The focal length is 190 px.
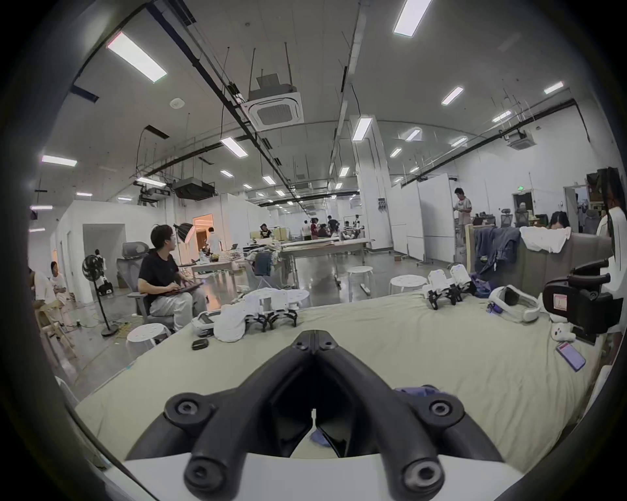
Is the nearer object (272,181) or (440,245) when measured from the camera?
(440,245)

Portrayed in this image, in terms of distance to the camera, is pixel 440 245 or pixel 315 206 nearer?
pixel 440 245

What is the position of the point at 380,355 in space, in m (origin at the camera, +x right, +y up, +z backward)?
(0.235, -0.367, -0.557)

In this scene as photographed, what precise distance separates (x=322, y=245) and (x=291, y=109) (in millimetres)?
2571

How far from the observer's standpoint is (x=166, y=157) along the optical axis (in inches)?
200.12

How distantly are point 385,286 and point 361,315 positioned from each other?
2024 millimetres

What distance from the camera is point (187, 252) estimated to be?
6151 millimetres

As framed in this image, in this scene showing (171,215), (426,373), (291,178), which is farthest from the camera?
(291,178)

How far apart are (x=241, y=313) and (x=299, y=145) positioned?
7.30m

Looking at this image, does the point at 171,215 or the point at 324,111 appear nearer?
the point at 324,111

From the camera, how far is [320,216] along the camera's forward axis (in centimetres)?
755.7

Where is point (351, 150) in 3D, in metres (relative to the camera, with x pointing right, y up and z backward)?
(1.465, 3.946, -6.520)

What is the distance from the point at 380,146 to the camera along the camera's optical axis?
569.1 cm

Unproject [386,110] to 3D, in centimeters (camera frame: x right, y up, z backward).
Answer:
(256.9, 500.0, -498.5)

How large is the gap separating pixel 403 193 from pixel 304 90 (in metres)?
4.05

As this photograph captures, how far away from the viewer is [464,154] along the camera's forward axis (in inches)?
216.16

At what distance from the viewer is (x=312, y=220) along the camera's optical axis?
7326mm

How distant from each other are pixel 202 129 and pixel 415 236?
6951 millimetres

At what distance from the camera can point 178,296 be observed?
118.9 cm

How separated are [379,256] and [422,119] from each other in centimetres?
586.2

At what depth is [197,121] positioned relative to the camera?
405.5 centimetres

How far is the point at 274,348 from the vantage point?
693 millimetres

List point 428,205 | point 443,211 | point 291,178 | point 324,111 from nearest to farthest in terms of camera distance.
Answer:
point 443,211 → point 428,205 → point 324,111 → point 291,178
